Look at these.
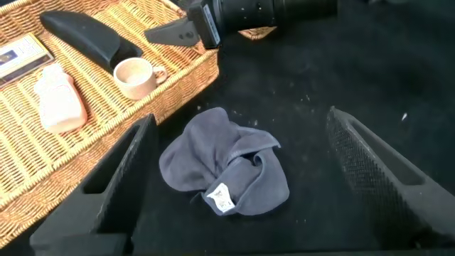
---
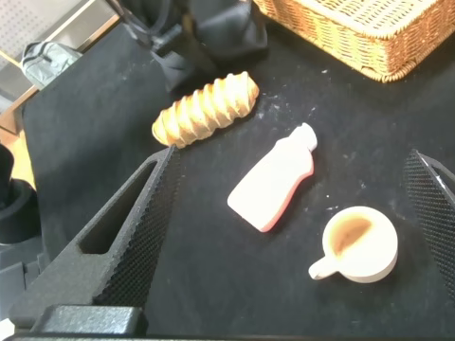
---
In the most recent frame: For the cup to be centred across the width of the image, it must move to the left.
